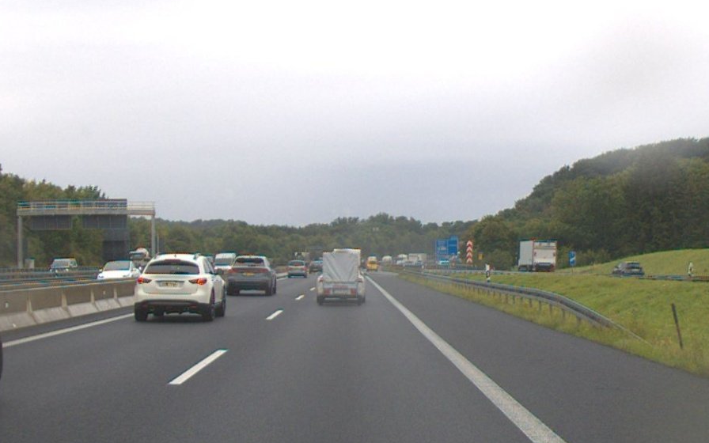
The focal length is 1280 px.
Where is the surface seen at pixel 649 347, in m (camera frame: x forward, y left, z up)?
(22.13, -5.14, -2.10)

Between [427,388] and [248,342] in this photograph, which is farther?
[248,342]

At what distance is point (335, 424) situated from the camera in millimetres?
12119

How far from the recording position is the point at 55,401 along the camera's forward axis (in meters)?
13.6

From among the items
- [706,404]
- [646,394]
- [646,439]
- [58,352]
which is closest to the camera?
[646,439]

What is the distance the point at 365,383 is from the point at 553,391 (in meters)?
2.47

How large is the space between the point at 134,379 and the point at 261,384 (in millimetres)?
1880

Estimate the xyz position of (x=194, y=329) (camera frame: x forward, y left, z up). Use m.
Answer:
(28.25, 3.53, -2.28)

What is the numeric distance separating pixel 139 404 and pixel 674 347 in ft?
35.3

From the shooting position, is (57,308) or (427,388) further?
(57,308)

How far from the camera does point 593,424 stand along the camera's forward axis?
12.2 meters

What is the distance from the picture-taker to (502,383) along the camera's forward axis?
638 inches

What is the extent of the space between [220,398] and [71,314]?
18.6 m

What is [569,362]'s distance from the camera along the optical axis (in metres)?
19.8

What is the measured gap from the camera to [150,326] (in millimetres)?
29718

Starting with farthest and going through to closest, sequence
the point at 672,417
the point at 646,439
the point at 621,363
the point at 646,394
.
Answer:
the point at 621,363 > the point at 646,394 > the point at 672,417 > the point at 646,439

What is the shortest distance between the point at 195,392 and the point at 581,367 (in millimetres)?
6611

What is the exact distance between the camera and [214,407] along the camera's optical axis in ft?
44.0

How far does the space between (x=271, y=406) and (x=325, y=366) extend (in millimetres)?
5133

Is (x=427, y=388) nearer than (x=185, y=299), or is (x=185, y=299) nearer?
(x=427, y=388)

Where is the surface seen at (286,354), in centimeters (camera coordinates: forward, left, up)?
(2116, 112, -210)

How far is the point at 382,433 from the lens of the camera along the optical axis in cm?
1143

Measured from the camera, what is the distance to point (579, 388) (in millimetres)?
15479
